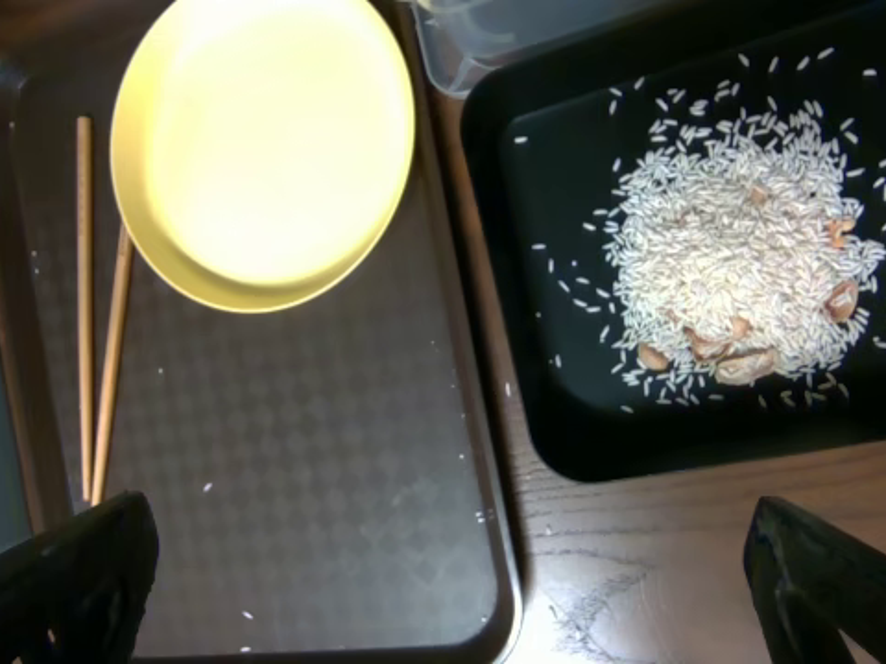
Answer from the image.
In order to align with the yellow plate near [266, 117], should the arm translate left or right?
left
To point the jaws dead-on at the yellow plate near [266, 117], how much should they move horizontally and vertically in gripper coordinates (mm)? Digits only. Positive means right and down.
-101, -41
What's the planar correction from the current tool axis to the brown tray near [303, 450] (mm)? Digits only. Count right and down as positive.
-80, 132
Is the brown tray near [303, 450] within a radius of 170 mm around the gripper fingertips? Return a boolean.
False
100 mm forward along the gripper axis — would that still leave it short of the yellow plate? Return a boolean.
True
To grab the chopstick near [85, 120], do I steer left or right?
left
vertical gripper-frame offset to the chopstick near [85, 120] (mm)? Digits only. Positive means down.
-36
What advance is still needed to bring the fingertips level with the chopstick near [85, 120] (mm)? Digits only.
316
